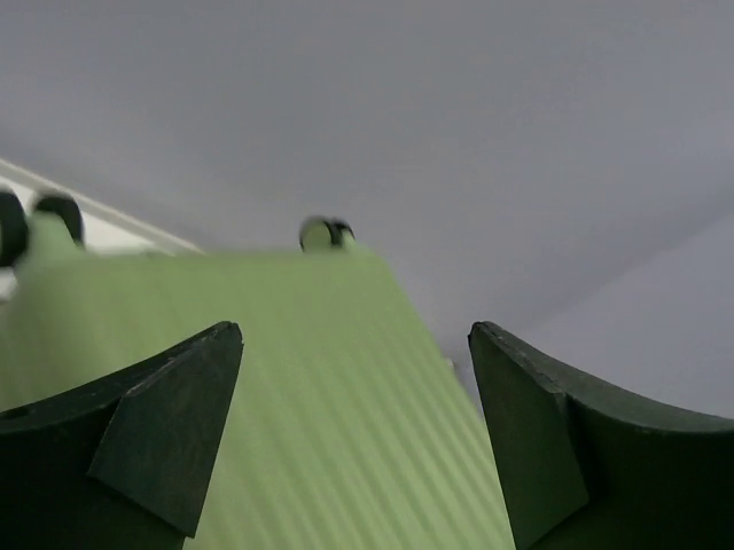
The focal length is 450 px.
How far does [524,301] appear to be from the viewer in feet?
3.114

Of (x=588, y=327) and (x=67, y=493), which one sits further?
(x=588, y=327)

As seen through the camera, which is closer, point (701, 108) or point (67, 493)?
point (67, 493)

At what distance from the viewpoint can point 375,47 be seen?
50.6cm

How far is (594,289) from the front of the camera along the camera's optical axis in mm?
951

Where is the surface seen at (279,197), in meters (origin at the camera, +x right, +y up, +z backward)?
(-0.130, 0.114, -0.650)

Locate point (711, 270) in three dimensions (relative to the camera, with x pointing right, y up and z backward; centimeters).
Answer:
(63.7, 1.0, -82.8)

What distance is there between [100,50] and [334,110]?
0.256m

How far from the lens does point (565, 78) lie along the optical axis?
22.27 inches

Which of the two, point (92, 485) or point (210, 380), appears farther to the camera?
point (210, 380)

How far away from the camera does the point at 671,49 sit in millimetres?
554

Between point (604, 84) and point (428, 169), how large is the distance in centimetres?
24.9

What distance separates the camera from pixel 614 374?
886mm

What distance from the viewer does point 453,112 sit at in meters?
0.583

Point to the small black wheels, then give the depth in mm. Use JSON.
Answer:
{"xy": [327, 233], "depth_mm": 540}

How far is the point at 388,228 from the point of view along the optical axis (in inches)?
28.67

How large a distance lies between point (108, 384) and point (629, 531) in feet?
0.321
